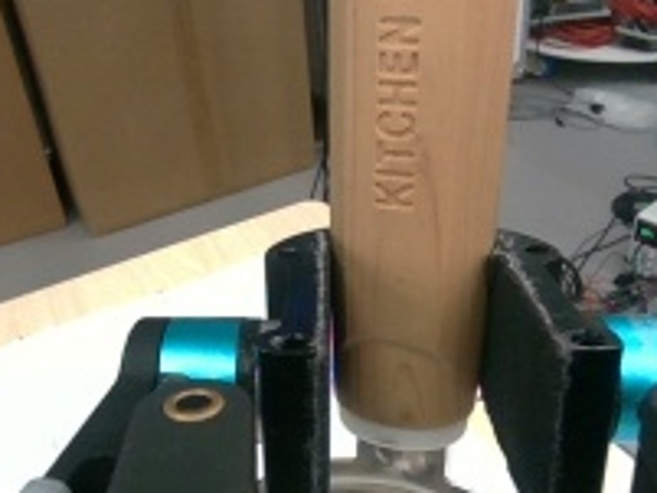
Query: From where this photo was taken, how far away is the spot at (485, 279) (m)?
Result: 0.10
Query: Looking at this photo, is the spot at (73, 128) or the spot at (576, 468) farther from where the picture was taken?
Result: spot at (73, 128)
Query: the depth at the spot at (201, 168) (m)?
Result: 2.11
